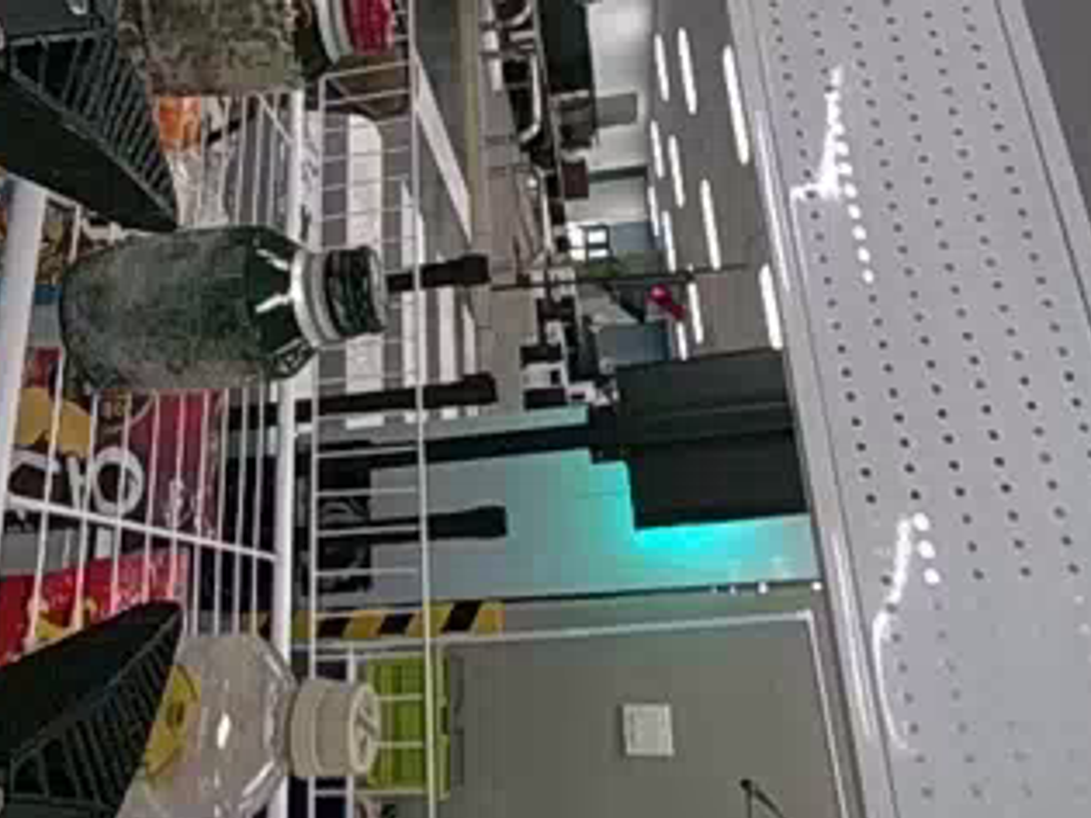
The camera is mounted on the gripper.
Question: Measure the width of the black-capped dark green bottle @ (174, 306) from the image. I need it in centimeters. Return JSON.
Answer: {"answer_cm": 6.6}

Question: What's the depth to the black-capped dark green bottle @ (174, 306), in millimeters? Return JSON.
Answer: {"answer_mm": 298}

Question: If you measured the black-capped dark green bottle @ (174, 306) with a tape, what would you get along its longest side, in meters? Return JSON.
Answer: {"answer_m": 0.135}

